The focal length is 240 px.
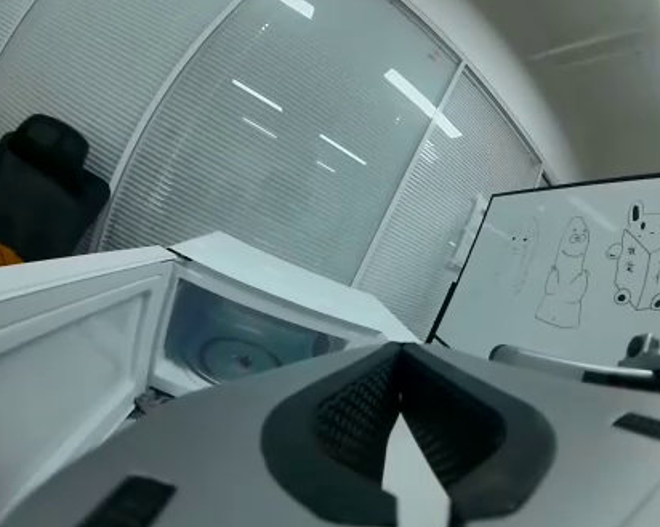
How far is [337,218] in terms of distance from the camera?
3.575 ft

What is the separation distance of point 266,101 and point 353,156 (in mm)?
442

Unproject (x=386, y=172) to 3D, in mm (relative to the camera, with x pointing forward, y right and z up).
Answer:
(1089, 263, 442)

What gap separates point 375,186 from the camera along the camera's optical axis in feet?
3.590

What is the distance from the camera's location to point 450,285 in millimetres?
1312

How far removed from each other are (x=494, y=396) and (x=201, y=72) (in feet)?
4.039

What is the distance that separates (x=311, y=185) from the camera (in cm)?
102.4

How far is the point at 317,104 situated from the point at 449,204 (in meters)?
0.874

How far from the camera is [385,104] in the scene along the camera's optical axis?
3.275 ft

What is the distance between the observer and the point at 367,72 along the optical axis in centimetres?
93.5

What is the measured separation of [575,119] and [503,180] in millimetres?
1203

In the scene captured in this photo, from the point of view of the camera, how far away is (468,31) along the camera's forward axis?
37.03 inches

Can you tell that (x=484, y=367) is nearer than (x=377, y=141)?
Yes

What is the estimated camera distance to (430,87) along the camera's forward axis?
3.341 ft

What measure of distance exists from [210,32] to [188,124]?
41.2 cm

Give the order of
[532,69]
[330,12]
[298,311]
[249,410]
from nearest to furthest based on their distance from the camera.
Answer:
[249,410] → [298,311] → [330,12] → [532,69]

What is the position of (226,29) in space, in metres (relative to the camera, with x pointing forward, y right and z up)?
(0.754, -0.511, 0.945)

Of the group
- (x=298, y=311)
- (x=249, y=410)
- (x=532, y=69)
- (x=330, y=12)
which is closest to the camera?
(x=249, y=410)

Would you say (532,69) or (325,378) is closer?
(325,378)

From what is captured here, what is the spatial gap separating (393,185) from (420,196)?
0.175 meters

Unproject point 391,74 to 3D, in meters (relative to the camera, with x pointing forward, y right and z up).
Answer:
(0.959, 0.262, 0.943)

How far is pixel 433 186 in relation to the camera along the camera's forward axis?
1.167 m
